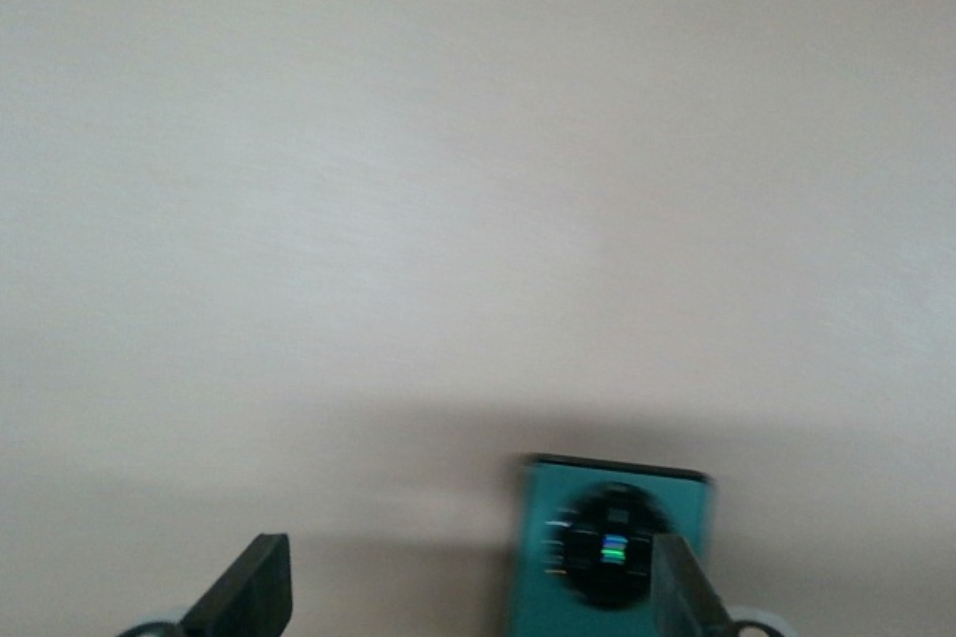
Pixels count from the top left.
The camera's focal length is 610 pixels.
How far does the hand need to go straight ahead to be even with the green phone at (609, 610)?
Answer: It's 3.2 cm.
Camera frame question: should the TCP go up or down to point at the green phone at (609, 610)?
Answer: In the picture, down.
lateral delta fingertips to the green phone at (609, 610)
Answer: Roughly 4.2 cm right.
